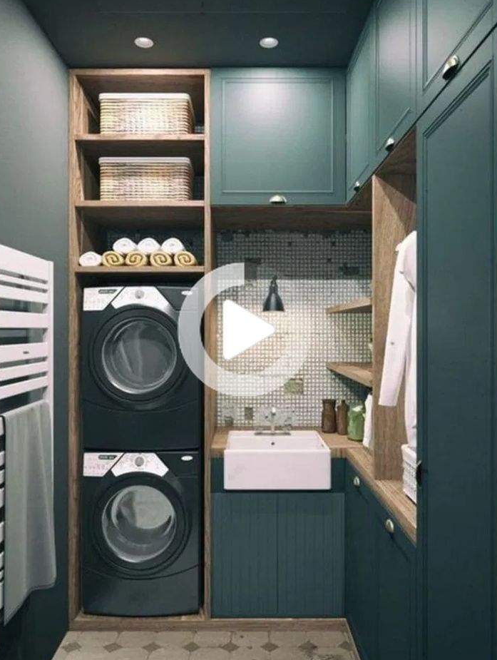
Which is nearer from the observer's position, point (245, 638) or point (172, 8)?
point (172, 8)

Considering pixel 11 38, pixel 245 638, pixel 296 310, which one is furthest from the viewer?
pixel 296 310

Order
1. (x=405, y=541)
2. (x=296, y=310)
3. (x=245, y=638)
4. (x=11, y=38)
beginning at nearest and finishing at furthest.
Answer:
(x=405, y=541) → (x=11, y=38) → (x=245, y=638) → (x=296, y=310)

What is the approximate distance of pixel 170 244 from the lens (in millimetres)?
2778

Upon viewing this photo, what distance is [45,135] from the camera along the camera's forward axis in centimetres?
238

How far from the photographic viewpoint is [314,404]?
327 centimetres

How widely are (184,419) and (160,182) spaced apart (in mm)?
1201

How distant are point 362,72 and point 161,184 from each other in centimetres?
108

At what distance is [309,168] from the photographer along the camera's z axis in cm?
270

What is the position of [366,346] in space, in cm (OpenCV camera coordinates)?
(71, 10, 327)

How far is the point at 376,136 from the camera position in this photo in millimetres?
2098

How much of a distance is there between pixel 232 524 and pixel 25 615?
3.22ft

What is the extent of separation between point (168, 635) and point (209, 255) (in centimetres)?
189

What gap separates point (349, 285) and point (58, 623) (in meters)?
2.35

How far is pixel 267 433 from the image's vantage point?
3.09m

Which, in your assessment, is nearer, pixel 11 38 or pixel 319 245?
pixel 11 38

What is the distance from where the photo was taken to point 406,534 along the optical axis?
1.65m

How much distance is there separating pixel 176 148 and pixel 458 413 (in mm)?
2111

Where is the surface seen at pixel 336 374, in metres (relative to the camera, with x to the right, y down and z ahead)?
(0.53, 0.27, 3.27)

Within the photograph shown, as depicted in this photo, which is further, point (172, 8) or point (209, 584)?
point (209, 584)

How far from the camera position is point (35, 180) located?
2.25 metres

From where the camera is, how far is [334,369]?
9.89 ft

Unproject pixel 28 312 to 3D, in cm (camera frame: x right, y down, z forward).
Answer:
(-84, -6, 205)
